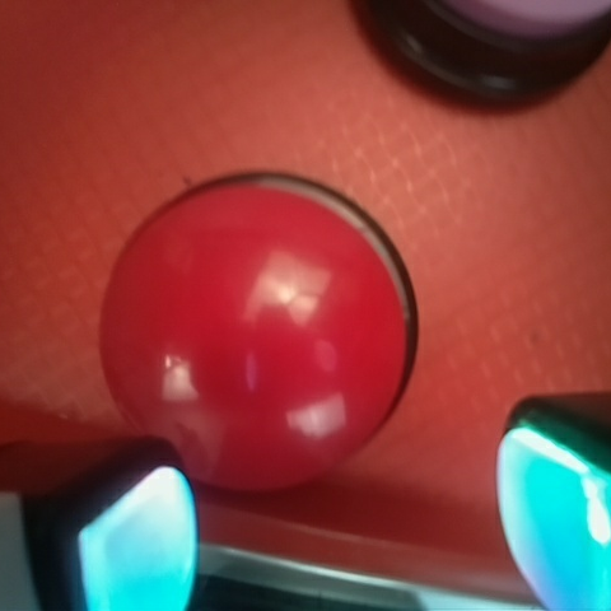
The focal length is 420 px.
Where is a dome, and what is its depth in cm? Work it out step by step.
Position in the image: (255, 362)
Edges: (141, 225), (373, 432)
Size in pixels = sqrt((373 - 141)^2 + (432 - 225)^2) = 311 px
Actual size ≈ 7.2 cm
Depth = focal length * actual size / size in pixels = 420 * 7.2 / 311 = 9.7 cm
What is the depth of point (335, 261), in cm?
9.4
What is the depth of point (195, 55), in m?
0.12
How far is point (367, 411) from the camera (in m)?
0.10
